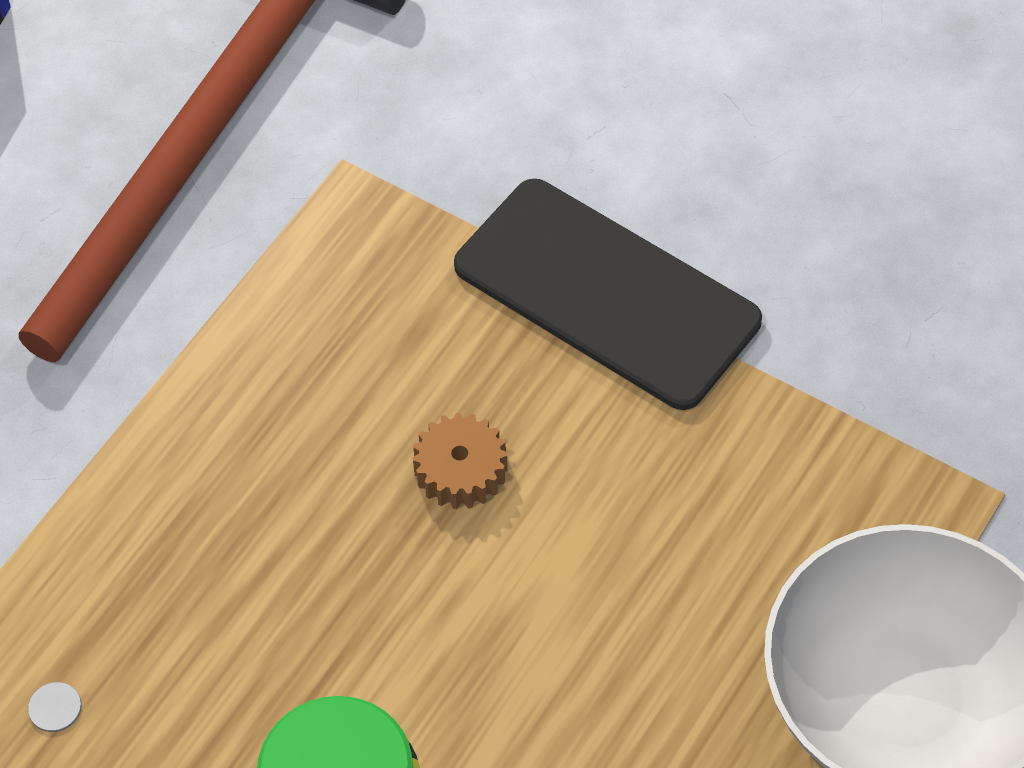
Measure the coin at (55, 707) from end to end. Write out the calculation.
Physical size ≈ 2.5 cm
Edge pixels: (28, 707), (80, 707)
Apparent size = 80 − 28 = 52 px
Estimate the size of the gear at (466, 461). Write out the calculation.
Physical size ≈ 4.6 cm
Edge pixels: (413, 461), (506, 461)
Apparent size = 506 − 413 = 93 px
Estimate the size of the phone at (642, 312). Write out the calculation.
Physical size ≈ 15.6 cm
Edge pixels: (488, 218), (729, 365)
Apparent size = √((729 − 488)² + (365 − 218)²) = 282 px
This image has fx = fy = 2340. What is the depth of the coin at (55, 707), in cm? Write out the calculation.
Distance from the camera = focal length × physical size / apparent size = 2340 × 2.5 / 52 = 112.5 cm
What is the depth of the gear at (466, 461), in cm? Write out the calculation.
Distance from the camera = focal length × physical size / apparent size = 2340 × 4.6 / 93 = 115.7 cm
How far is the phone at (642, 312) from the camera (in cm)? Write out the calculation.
Distance from the camera = focal length × physical size / apparent size = 2340 × 15.6 / 282 = 129.4 cm
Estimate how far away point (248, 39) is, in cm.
130.6
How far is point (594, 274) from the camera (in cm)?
123.6
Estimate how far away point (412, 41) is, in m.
1.336
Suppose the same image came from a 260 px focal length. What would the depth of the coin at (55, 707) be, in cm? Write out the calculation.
Distance from the camera = focal length × physical size / apparent size = 260 × 2.5 / 52 = 12.5 cm
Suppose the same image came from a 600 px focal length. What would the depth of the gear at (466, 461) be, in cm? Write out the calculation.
Distance from the camera = focal length × physical size / apparent size = 600 × 4.6 / 93 = 29.7 cm
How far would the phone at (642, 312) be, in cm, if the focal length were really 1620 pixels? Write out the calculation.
Distance from the camera = focal length × physical size / apparent size = 1620 × 15.6 / 282 = 89.6 cm
